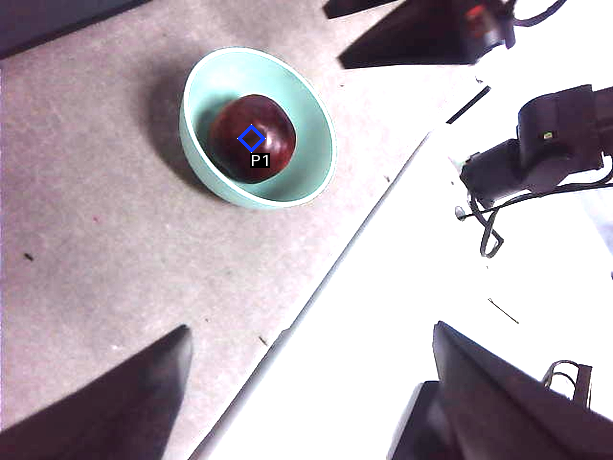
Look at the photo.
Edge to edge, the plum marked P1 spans six centimetres.
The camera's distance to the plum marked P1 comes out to thirty centimetres.
